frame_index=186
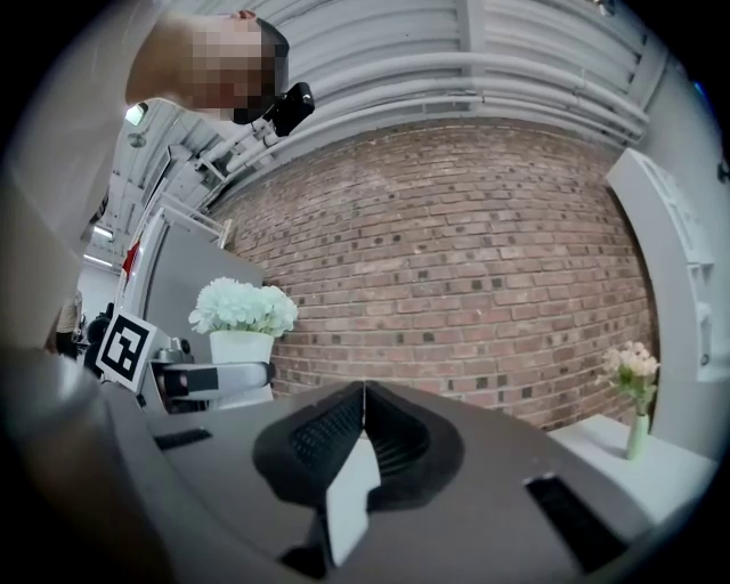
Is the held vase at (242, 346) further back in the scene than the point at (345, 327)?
No
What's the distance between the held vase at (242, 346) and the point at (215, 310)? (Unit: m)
approx 0.045 metres
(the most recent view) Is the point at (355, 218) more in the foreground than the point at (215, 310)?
No
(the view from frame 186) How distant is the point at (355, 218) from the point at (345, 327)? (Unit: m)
They're about 0.520 metres apart.
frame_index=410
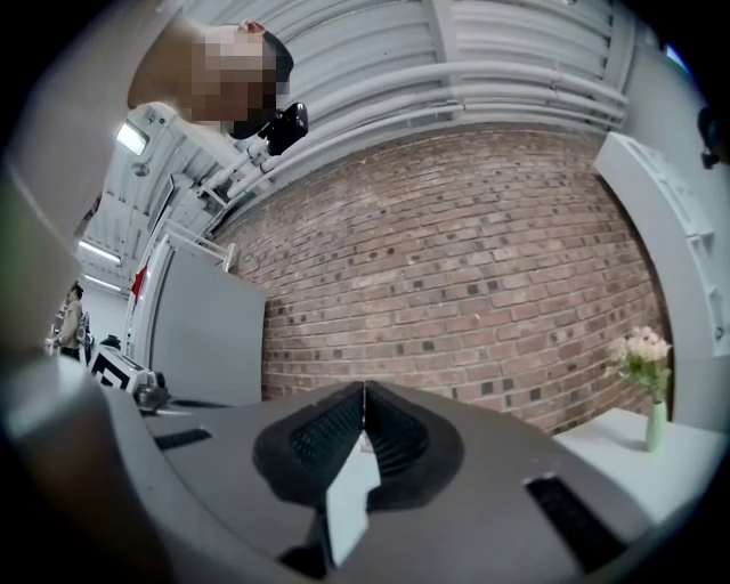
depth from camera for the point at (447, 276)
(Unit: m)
0.627 metres.
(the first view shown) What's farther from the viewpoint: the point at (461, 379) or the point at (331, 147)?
I'd go with the point at (331, 147).
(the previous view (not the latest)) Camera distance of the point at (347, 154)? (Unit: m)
0.973 metres or so.
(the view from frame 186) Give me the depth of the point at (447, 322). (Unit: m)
0.579 metres from the camera.
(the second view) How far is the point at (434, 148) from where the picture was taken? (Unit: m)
Approximately 0.871 metres.
